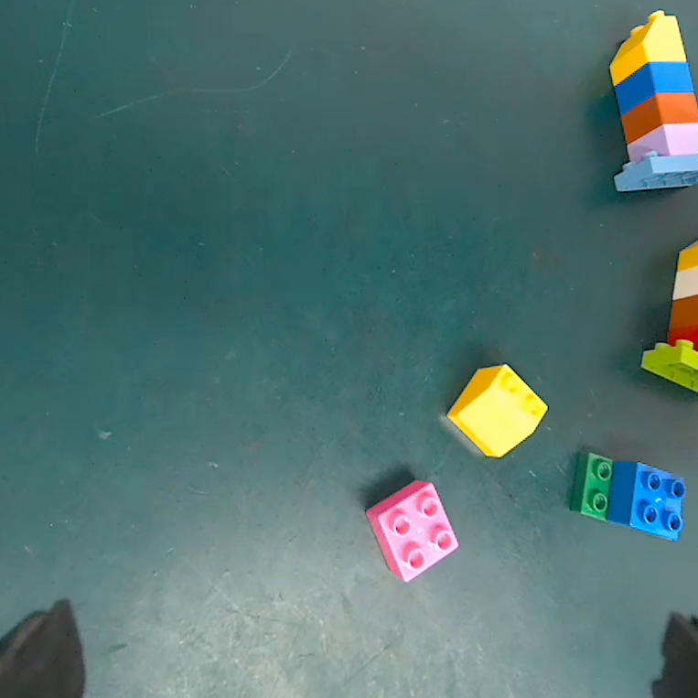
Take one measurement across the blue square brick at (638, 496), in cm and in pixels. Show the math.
Physical size: about 4.1 cm
Edge pixels: (611, 488), (681, 510)
Size in the image = sqrt((681 - 611)^2 + (510 - 488)^2) = 73 px
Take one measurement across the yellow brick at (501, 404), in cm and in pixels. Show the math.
Physical size: about 3.8 cm
Edge pixels: (468, 437), (524, 382)
Size in the image = sqrt((524 - 468)^2 + (437 - 382)^2) = 78 px
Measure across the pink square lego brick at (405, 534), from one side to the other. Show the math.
Physical size: about 3.3 cm
Edge pixels: (381, 547), (444, 515)
Size in the image = sqrt((444 - 381)^2 + (547 - 515)^2) = 71 px
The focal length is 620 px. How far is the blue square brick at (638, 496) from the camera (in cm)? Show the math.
Depth = focal length * physical size / size in the image = 620 * 4.1 / 73 = 34.8 cm
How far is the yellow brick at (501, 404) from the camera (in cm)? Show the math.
Depth = focal length * physical size / size in the image = 620 * 3.8 / 78 = 30.2 cm
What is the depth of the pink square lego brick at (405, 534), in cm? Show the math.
Depth = focal length * physical size / size in the image = 620 * 3.3 / 71 = 28.8 cm
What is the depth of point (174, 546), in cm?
27.2
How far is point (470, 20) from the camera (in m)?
0.37
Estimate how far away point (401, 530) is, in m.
0.29
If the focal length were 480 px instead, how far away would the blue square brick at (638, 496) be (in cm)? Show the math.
Depth = focal length * physical size / size in the image = 480 * 4.1 / 73 = 27.0 cm
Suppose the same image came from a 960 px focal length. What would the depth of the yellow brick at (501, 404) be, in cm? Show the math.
Depth = focal length * physical size / size in the image = 960 * 3.8 / 78 = 46.8 cm
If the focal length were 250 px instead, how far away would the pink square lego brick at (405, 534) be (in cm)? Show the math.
Depth = focal length * physical size / size in the image = 250 * 3.3 / 71 = 11.6 cm
